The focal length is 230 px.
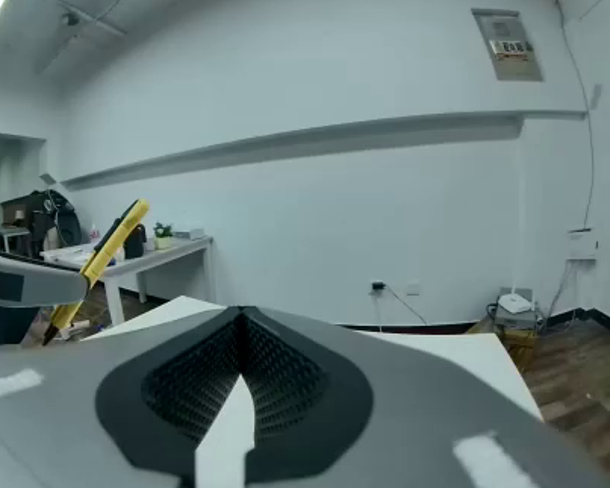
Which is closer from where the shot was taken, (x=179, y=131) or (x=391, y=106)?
(x=391, y=106)

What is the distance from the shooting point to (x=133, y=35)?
1372 millimetres

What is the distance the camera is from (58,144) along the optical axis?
1.99 meters

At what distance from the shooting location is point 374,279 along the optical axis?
1557 millimetres

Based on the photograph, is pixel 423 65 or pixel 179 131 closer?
pixel 423 65

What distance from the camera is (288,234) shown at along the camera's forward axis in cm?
160.8

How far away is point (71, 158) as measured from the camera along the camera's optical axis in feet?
6.32

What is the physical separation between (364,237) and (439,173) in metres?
0.61

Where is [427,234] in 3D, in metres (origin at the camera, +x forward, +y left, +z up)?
(1.427, -0.774, 0.042)

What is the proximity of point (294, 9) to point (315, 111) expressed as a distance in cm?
83.2

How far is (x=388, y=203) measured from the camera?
143.3 cm

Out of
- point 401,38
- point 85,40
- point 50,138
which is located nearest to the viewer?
point 401,38

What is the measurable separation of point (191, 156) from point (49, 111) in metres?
3.20

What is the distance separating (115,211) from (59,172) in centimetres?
167.5

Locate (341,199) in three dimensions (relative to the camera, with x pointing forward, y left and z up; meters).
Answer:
(1.483, -0.240, 0.283)

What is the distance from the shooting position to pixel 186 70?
1383mm

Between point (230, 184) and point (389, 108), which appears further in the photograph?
point (230, 184)

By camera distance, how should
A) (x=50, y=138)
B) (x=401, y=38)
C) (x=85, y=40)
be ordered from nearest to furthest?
(x=401, y=38)
(x=85, y=40)
(x=50, y=138)

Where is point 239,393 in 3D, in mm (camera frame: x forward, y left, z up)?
(330, 90, -239)

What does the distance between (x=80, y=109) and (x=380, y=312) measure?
4021 millimetres

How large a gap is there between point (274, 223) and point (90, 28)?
317.9 cm

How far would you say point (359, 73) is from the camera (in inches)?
46.94

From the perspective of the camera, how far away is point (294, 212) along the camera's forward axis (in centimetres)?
156.3
